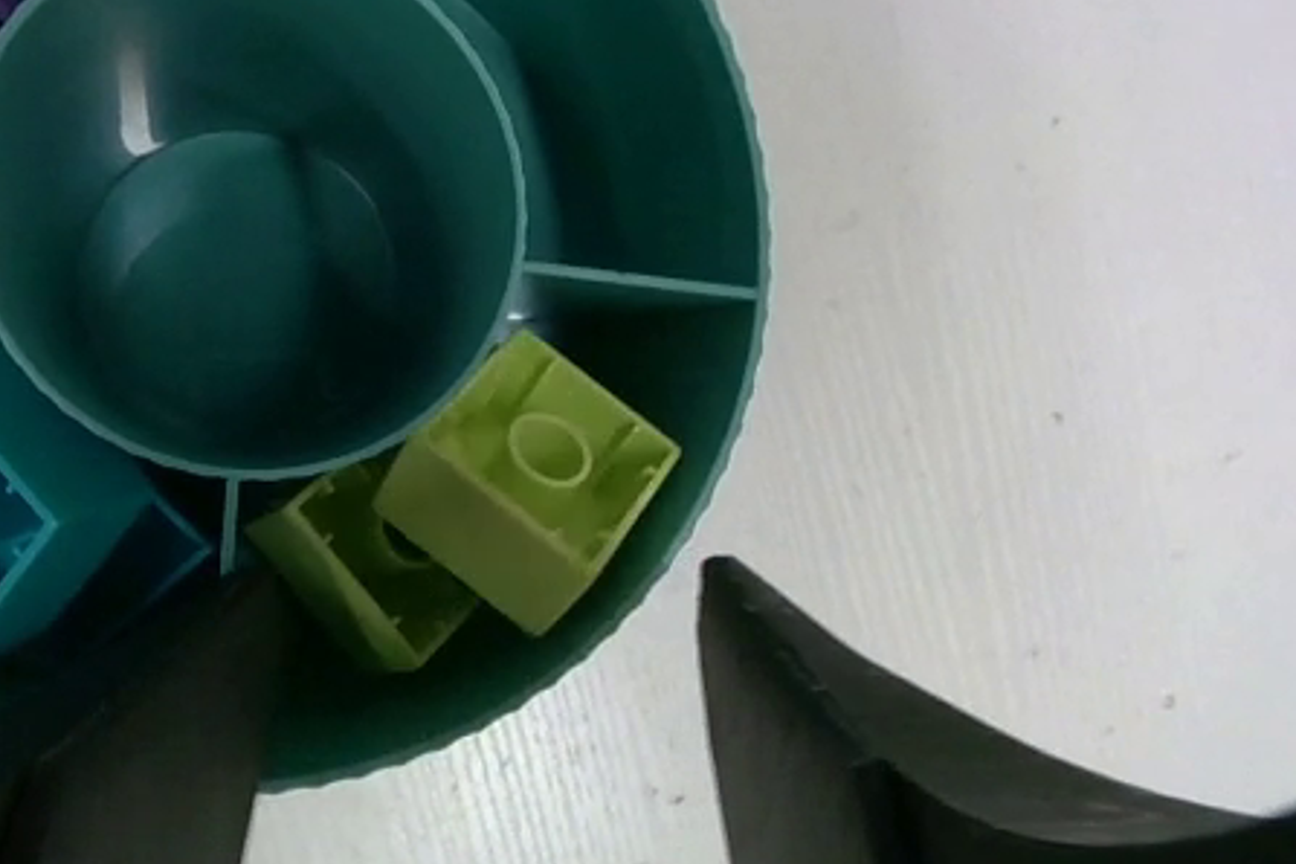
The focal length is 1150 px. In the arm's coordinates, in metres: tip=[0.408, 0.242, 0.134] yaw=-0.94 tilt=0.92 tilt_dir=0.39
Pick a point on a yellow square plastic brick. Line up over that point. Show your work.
Yellow square plastic brick: pixel (537, 471)
Where the gripper would land: (453, 576)
Gap right in the picture: about 0.012 m
Gap up in the picture: about 0.015 m
Picture right, in the arm's axes = (cos(yaw), sin(yaw)) = (cos(-0.94), sin(-0.94)) = (0.590, -0.808)
Picture up, in the arm's axes = (-sin(yaw), cos(yaw)) = (0.808, 0.590)
Move = gap right * picture right + gap up * picture up = 0.012 * (0.590, -0.808) + 0.015 * (0.808, 0.590) = (0.019, -0.001) m
Target = tip + move = (0.408, 0.242) + (0.019, -0.001) = (0.427, 0.241) m
Distance to move = sqrt(0.019^2 + (-0.001)^2) = 0.019 m
Lined up to begin with (within 0.02 m)? 0.019 < 0.02, so yes
